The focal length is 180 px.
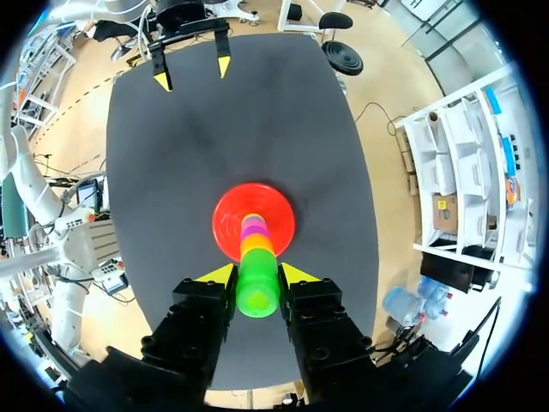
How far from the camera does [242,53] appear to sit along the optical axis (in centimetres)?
37.7

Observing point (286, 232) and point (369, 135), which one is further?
point (369, 135)

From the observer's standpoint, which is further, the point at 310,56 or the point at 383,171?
the point at 383,171

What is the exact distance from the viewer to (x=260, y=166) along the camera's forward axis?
1.258 feet

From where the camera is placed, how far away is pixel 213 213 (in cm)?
37.6

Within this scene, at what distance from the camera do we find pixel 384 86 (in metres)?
1.16

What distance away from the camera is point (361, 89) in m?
1.15

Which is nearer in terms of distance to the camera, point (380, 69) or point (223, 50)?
point (223, 50)

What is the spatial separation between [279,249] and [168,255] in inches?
10.04

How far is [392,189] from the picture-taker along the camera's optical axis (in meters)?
1.16

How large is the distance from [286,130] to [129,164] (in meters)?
0.40

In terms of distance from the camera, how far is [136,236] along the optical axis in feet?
1.19

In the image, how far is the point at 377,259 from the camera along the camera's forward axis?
0.40 metres

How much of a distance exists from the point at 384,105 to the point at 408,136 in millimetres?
371

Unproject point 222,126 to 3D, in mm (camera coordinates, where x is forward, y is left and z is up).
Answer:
(379, 94, 167)

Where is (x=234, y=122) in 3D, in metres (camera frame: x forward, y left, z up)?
(0.381, 0.067, 0.177)

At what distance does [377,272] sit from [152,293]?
0.60 metres
